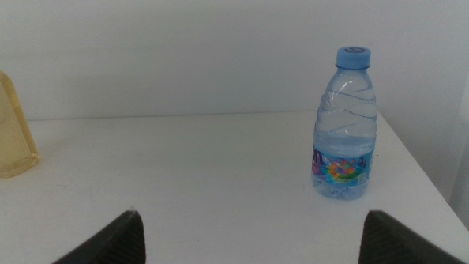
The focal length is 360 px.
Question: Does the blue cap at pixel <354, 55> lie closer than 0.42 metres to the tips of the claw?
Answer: Yes.

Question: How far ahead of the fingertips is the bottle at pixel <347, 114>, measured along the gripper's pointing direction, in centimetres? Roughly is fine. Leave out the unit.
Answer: 24

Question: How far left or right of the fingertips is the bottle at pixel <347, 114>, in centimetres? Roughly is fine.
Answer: 11 to the right

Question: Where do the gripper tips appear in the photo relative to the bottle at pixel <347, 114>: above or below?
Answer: Below.

